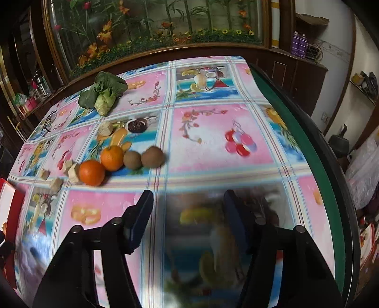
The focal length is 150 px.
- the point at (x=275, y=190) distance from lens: 12.3 cm.
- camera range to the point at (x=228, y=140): 17.1 cm.
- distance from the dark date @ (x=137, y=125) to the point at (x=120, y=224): 14.9 cm.
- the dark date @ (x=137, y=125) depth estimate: 19.1 cm.
